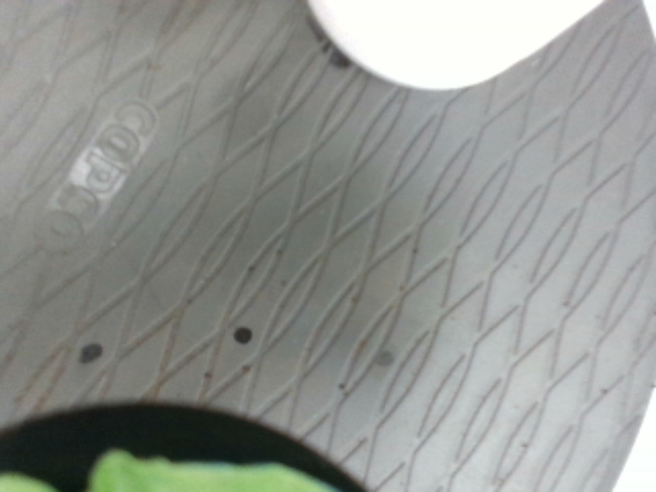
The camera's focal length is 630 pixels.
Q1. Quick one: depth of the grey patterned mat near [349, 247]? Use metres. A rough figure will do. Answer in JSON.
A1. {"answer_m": 0.14}

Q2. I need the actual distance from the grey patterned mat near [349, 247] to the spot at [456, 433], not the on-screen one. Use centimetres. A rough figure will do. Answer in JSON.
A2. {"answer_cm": 5}

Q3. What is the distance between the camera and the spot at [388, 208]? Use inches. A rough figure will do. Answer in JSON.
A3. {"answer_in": 6}

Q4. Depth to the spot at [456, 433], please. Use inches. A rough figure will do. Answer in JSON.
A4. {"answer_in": 6}

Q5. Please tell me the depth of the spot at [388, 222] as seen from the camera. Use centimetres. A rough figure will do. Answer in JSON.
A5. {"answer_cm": 14}

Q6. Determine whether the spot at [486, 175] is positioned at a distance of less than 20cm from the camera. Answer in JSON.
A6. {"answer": true}

